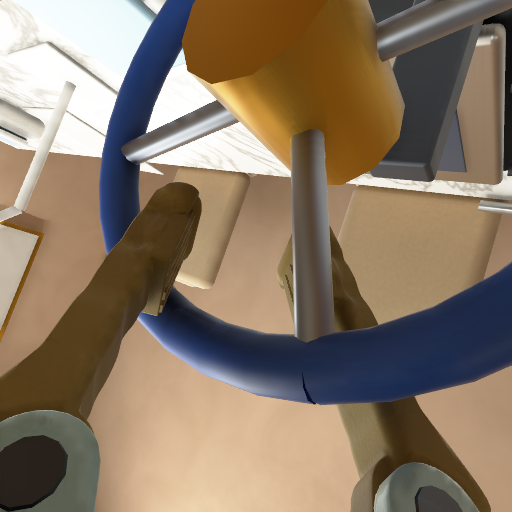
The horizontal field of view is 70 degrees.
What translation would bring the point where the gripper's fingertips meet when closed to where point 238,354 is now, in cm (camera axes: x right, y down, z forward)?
(0.1, 3.2, -4.3)

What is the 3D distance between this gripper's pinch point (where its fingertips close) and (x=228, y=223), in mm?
1530

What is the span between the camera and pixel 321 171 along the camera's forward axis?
100mm

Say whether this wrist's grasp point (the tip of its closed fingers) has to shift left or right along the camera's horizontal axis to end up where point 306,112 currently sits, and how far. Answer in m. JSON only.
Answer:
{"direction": "right", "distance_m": 0.019}

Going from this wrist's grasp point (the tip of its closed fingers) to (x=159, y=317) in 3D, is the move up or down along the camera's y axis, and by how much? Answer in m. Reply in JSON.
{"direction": "down", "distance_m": 0.026}

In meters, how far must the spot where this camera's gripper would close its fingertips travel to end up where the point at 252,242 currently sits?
2.209

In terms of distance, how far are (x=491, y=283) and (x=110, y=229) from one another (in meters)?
0.121

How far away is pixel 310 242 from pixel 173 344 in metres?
0.049

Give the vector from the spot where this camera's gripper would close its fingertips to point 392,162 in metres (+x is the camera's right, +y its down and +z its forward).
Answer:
(0.077, -0.042, 0.058)

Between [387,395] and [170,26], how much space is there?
167mm

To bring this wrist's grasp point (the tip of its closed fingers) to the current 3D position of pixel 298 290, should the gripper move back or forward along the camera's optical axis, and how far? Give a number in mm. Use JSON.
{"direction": "back", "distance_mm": 44}

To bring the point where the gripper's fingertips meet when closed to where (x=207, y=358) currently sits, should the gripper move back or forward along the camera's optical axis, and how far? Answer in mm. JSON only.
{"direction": "back", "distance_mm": 38}

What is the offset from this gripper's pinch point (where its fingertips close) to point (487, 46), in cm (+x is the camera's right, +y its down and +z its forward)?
(17.1, -14.3, 12.5)

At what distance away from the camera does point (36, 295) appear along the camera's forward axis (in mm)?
2791

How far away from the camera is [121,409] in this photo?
257.8 cm

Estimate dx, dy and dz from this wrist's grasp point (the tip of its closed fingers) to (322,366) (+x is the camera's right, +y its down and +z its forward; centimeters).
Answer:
(2.0, 3.1, -5.6)

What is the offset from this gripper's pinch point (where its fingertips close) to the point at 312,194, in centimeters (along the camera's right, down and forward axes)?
(2.0, -0.9, -3.9)

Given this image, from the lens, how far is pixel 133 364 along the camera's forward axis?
2632 millimetres

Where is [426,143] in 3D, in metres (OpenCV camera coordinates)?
(0.086, -0.057, 0.185)

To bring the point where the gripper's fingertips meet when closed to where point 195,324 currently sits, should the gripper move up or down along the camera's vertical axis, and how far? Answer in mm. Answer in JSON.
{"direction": "down", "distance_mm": 26}
